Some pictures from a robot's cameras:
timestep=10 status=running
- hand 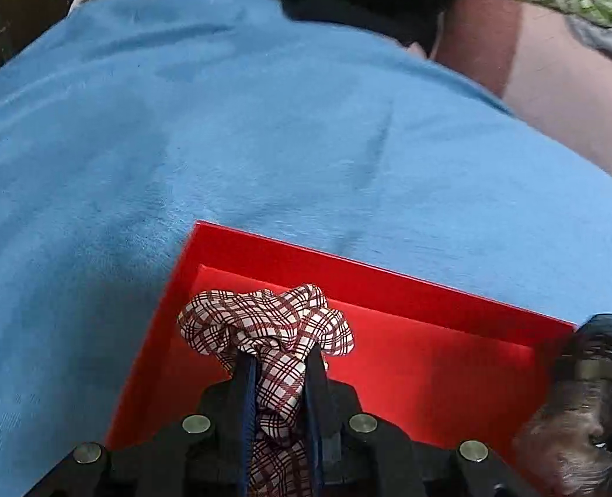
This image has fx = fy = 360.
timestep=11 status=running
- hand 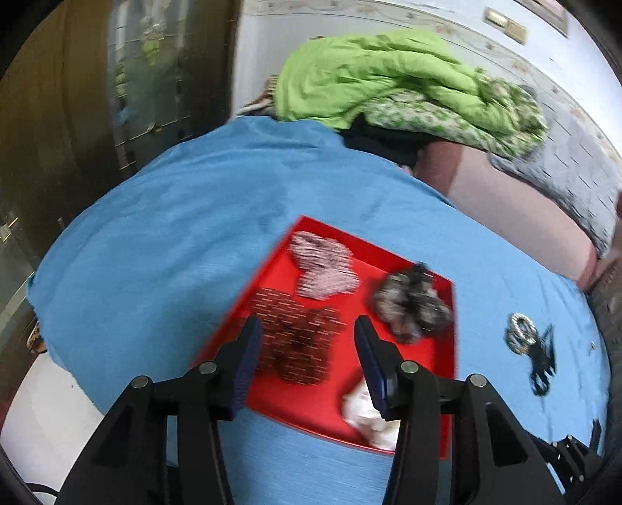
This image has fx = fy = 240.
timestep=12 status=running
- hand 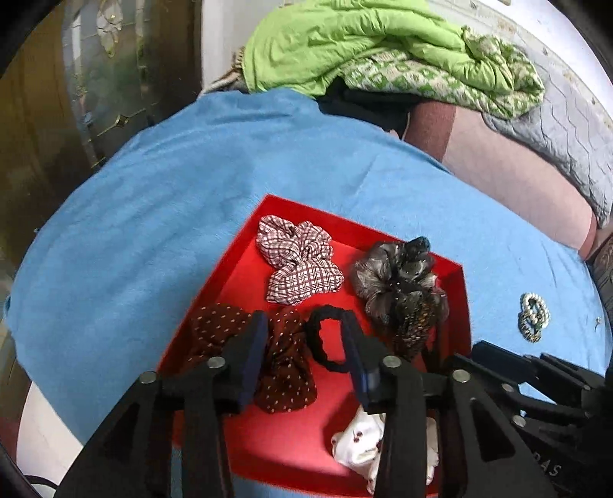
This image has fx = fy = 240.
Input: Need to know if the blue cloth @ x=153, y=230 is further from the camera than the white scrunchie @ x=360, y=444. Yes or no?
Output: yes
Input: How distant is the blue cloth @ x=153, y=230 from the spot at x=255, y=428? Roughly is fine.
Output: 23 cm
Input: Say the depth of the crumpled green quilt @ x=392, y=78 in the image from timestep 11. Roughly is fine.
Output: 49 cm
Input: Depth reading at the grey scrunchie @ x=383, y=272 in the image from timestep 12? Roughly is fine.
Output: 20 cm
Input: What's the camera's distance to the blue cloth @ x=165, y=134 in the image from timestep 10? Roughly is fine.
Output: 24 cm
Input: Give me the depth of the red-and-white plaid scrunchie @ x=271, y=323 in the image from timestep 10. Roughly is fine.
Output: 11 cm
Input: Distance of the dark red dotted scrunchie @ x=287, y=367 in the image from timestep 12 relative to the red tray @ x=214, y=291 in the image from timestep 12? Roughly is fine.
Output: 9 cm
